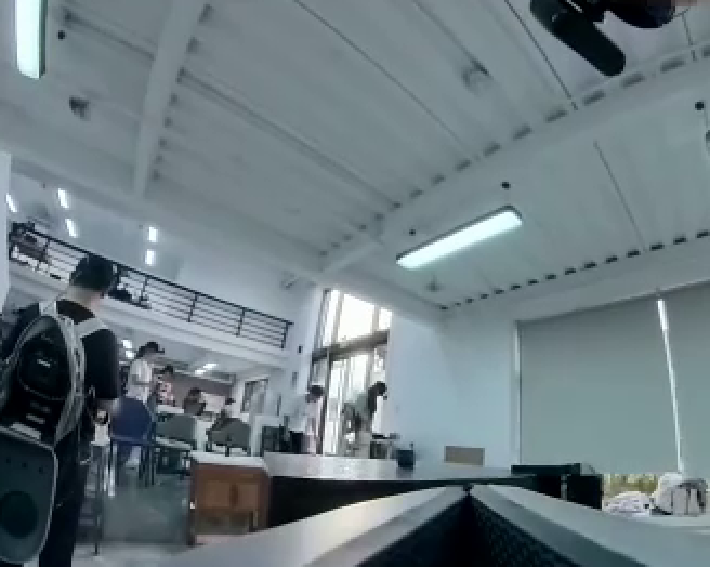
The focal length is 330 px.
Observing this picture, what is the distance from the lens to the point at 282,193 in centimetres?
289.5

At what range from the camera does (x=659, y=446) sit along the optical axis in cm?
200.3

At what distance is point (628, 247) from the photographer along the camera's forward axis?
2.41 meters

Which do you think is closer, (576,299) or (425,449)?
(576,299)

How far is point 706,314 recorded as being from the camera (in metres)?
1.94

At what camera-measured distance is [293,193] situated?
9.412 ft

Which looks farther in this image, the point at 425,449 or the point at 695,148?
the point at 425,449

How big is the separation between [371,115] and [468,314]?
2.90m

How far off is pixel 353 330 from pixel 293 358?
1.08 metres

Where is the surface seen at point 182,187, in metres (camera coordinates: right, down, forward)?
(-1.574, -0.863, 3.018)

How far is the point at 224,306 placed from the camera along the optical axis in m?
5.14

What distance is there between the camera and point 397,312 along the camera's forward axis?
4112 mm

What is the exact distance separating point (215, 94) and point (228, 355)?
408.4 cm

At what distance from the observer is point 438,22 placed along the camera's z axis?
1.39m

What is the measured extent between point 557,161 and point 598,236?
3.509ft

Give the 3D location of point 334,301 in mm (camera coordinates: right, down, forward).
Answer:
(-340, 297, 5536)

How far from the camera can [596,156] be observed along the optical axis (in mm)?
1745

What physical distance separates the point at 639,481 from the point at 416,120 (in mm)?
3834

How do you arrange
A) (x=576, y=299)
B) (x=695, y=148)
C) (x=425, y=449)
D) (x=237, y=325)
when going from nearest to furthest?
(x=695, y=148) < (x=576, y=299) < (x=425, y=449) < (x=237, y=325)

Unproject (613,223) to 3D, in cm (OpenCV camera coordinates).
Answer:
(215.3, -59.0, 222.4)

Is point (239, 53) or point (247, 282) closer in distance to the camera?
point (239, 53)

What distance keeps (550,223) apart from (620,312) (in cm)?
140.0

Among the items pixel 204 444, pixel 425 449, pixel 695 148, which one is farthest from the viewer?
pixel 425 449
